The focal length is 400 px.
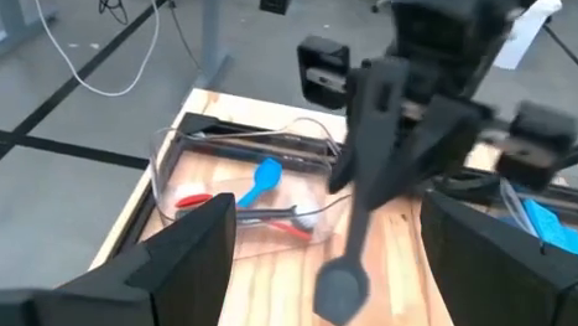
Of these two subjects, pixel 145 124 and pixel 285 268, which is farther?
pixel 145 124

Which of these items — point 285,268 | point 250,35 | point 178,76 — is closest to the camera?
point 285,268

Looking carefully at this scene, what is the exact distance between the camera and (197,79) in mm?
2378

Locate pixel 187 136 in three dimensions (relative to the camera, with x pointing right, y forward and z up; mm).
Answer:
(-170, 674, 44)

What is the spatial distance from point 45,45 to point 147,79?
71.0 centimetres

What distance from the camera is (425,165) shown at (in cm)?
24.1

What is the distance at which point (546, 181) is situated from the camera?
0.802 ft

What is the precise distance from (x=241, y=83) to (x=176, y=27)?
2.695 ft

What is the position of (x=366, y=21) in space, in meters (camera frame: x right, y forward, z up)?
(0.695, 3.501, 1.259)

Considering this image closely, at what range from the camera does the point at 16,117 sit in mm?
1910

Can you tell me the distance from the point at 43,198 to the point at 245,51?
1.607m

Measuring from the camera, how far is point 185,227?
0.083 m

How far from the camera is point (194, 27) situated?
290.1 cm

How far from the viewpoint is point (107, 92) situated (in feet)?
7.093

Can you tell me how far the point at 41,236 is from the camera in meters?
1.469

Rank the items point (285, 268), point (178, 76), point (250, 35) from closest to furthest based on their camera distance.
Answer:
point (285, 268) < point (178, 76) < point (250, 35)

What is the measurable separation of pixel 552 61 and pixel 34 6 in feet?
13.193

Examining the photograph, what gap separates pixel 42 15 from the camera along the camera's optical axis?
259.6 centimetres

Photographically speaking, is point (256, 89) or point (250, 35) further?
point (250, 35)

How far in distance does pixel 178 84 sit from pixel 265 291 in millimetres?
2004

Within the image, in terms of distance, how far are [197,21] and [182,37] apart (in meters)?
0.320

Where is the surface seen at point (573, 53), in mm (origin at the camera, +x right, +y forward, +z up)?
(2565, 3492, 980)
